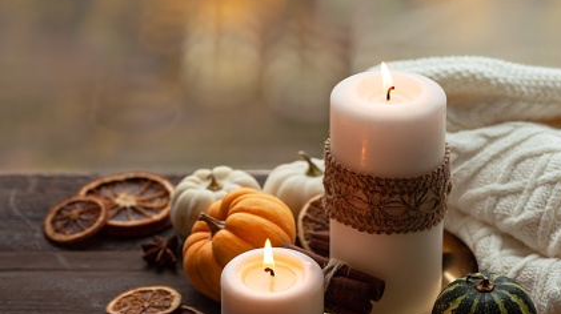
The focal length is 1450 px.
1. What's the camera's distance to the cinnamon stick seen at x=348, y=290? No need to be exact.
Roughly 87 cm
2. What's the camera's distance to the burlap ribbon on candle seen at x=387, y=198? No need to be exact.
Roughly 85 cm
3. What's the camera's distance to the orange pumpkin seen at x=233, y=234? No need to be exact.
Roughly 91 cm
